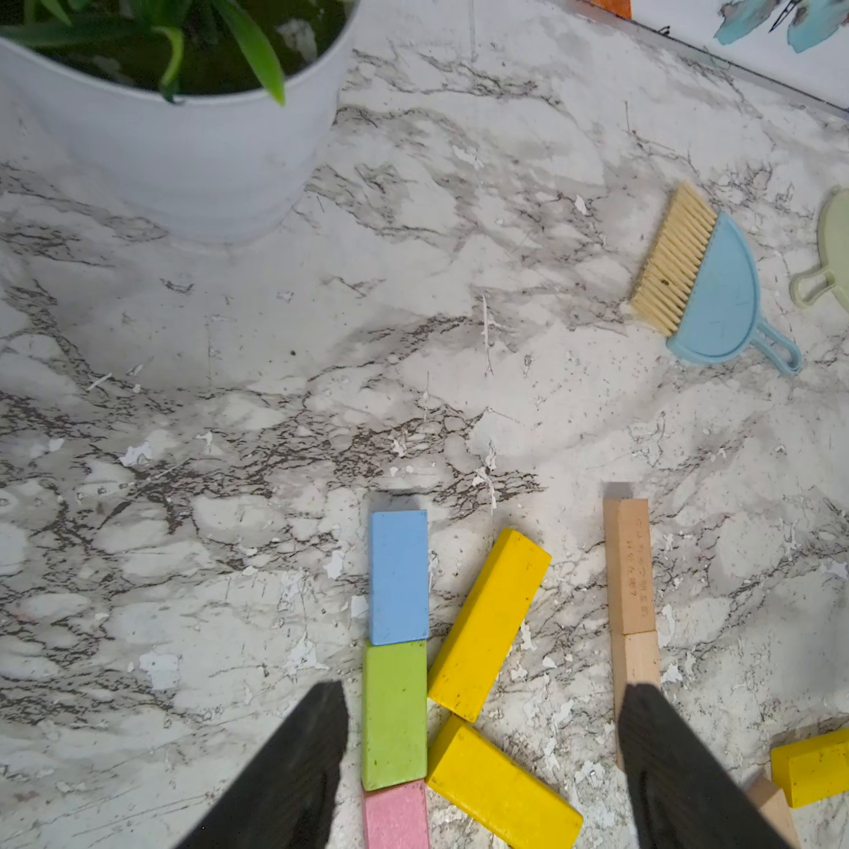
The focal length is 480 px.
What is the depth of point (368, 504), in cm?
25.1
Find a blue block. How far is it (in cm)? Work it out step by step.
Pixel: (399, 532)
Opposite edges: (371, 578), (428, 578)
Size in the image = 428 - 371 = 57 px
Actual size ≈ 2.8 cm
Distance = focal length * actual size / size in the image = 480 * 2.8 / 57 = 23.6 cm
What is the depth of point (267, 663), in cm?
22.5
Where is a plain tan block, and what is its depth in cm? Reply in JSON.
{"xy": [625, 514], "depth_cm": 29.2}
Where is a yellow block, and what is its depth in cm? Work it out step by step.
Pixel: (480, 641)
Opposite edges: (460, 611), (515, 636)
Size in the image = sqrt((515 - 460)^2 + (636 - 611)^2) = 60 px
Actual size ≈ 3.3 cm
Distance = focal length * actual size / size in the image = 480 * 3.3 / 60 = 26.4 cm
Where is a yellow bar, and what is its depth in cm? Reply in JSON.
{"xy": [828, 765], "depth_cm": 32.7}
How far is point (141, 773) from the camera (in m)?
0.203
